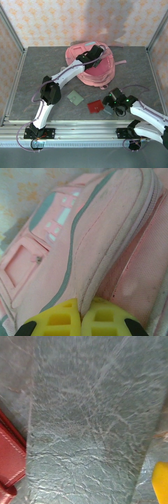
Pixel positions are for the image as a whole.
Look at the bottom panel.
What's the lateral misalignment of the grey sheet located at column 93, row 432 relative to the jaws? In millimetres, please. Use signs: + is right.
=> +16
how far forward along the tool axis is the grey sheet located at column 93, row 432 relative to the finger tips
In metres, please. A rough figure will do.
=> 0.01
